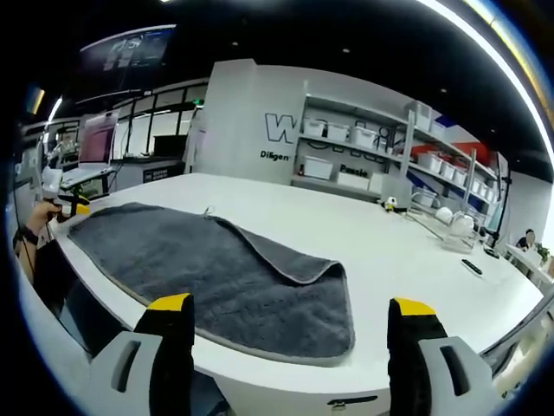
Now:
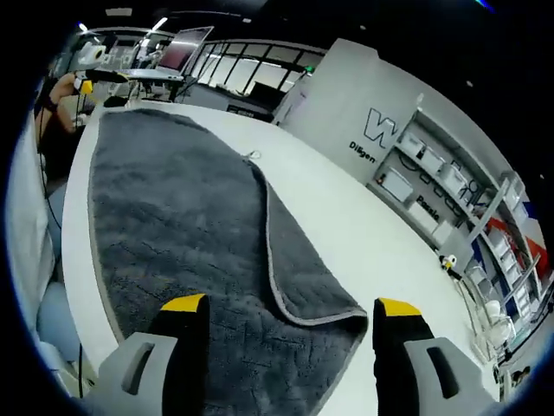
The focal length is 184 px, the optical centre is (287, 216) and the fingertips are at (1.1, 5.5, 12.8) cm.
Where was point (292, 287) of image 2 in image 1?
[292, 270]
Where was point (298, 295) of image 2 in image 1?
[298, 272]
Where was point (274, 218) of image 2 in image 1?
[256, 242]
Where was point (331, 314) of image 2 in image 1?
[319, 271]
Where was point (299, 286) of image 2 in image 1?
[295, 267]
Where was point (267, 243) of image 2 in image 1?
[263, 257]
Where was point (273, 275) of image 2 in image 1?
[279, 269]
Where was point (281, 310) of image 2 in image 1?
[297, 282]
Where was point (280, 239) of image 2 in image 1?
[268, 251]
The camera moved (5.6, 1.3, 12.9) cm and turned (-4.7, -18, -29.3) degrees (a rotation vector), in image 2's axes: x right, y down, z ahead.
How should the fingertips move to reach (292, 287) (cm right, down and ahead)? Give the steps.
In image 1: (292, 270)
Lens distortion: small
Without the rotation = (292, 270) rotated by (4.7, 18, 29.3) degrees = (324, 266)
Shift in x = 324 - 292 = 32 px
Pixels from centre = 324 - 287 = 37 px
Depth = (focal length * move right - pixels from centre * move ahead) / shift = (184 * 5.6 - 37 * 12.9) / 32 = (1030.4 - 477.3) / 32 = 553.1 / 32 = 17.3 cm
Right of the camera ~ 0.4 cm
Down from the camera ~ 7.1 cm
Offset = (right, down, depth) - fingertips = (0.4, 7.1, 17.3) - (1.1, 5.5, 12.8) = (-0.7, 1.6, 4.5) cm
Between the fingers? no
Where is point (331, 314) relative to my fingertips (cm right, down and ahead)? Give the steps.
In image 1: (319, 271)
Lens distortion: too large to triangulate
Depth by eye ~ 16.3 cm
Right of the camera ~ 4.4 cm
Down from the camera ~ 9.9 cm
Offset = (right, down, depth) - fingertips = (4.4, 9.9, 16.3) - (1.1, 5.5, 12.8) = (3.3, 4.4, 3.5) cm
Between the fingers? no
